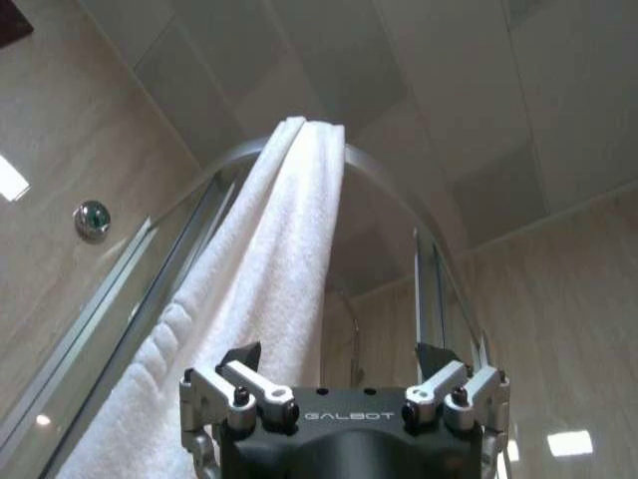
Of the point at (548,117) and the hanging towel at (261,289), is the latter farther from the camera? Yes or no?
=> no
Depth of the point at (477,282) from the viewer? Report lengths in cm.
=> around 125.5 centimetres
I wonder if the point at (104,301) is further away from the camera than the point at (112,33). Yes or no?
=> no
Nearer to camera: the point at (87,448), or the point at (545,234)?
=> the point at (87,448)
